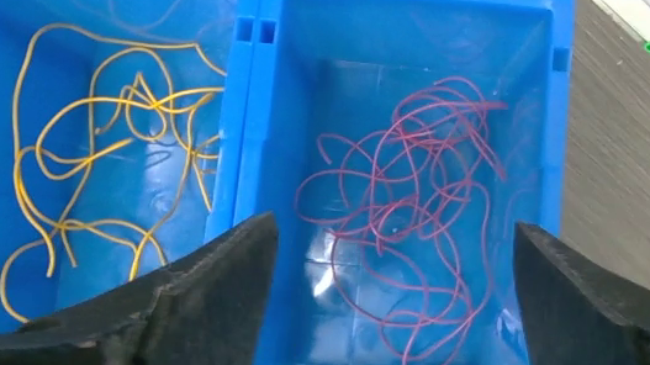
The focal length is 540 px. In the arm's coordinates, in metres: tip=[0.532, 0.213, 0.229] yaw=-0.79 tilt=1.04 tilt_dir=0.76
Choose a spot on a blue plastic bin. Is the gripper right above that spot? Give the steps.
Blue plastic bin: at (365, 33)
Spot straight below the gripper: (385, 244)
Offset right in the picture ~ -0.013 m
Offset up in the picture ~ 0.120 m
Picture right, in the arm's axes = (cos(yaw), sin(yaw)) = (cos(-0.79), sin(-0.79)) = (0.704, -0.710)
Picture up, in the arm's axes = (-sin(yaw), cos(yaw)) = (0.710, 0.704)
Move = offset right * picture right + offset up * picture up = -0.013 * (0.704, -0.710) + 0.120 * (0.710, 0.704) = (0.076, 0.094) m
Target = tip + move = (0.532, 0.213) + (0.076, 0.094) = (0.608, 0.307) m
Distance to move = sqrt(0.076**2 + 0.094**2) = 0.121 m
Lined up (within 0.02 m)? 0.121 >= 0.02, so no
